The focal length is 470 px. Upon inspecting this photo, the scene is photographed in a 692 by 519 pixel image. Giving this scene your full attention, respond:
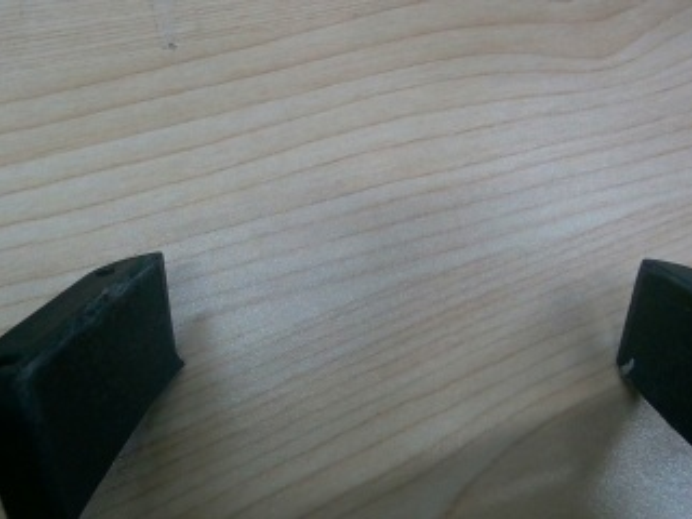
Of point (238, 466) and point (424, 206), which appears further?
point (424, 206)

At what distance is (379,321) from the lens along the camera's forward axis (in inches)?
4.01

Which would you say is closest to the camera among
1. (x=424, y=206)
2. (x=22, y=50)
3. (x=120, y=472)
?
(x=120, y=472)

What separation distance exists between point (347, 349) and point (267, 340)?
0.67 inches

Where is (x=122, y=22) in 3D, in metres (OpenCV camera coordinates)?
(-0.067, -0.071, 0.140)

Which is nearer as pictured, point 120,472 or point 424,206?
point 120,472

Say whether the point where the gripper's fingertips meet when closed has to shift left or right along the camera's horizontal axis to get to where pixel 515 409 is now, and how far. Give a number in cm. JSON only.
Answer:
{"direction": "right", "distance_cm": 2.3}

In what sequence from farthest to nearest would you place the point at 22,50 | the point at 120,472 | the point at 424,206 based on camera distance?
the point at 22,50 → the point at 424,206 → the point at 120,472

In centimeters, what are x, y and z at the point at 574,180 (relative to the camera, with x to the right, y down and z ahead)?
(5.7, -2.0, 11.7)

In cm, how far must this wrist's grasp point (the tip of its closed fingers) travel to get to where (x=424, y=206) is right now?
2.2

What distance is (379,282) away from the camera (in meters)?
0.106

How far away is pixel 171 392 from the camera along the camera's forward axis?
9.6cm

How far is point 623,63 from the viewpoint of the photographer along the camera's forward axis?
0.134 m

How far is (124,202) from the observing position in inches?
4.51

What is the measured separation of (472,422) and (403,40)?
107 millimetres

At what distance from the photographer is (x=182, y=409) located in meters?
0.094

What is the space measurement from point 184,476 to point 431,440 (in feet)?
0.157

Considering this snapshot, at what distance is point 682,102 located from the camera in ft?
0.418

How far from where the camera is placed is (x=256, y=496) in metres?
0.088

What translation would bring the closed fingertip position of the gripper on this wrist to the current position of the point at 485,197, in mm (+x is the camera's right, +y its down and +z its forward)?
(23, -23, 1)

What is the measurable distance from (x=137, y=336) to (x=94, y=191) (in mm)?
58

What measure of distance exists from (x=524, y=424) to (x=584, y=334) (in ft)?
0.080

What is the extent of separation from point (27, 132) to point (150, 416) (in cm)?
8.3

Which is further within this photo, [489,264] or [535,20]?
[535,20]

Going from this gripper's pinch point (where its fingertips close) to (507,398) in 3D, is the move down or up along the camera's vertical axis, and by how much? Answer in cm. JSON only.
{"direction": "down", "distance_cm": 2.1}

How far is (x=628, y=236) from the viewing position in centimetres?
11.0

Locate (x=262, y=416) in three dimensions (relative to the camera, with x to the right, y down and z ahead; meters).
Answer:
(-0.017, 0.031, 0.094)
